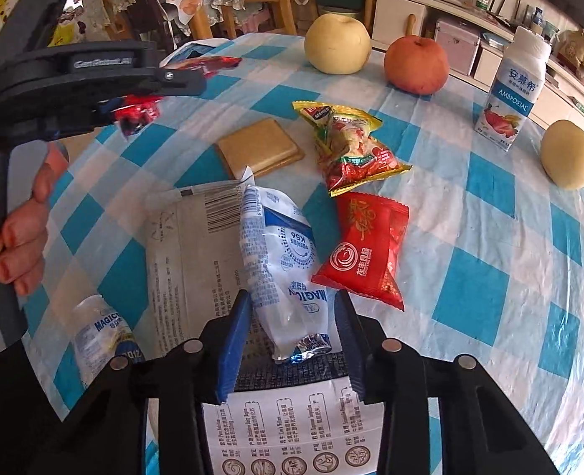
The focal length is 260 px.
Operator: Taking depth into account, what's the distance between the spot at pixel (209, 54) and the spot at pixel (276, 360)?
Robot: roughly 43.8 cm
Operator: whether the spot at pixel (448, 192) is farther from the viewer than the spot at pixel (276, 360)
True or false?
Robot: True.
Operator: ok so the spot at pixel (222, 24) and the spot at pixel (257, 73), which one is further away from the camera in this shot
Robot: Probably the spot at pixel (222, 24).
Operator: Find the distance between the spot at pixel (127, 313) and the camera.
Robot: I'd estimate 15.6 cm.
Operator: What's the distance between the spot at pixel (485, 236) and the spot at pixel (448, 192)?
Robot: Looks like 4.6 cm.
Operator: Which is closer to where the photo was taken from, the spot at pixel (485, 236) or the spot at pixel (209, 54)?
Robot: I'd say the spot at pixel (485, 236).
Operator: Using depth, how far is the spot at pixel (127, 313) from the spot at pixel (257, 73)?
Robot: Estimated: 30.6 cm.
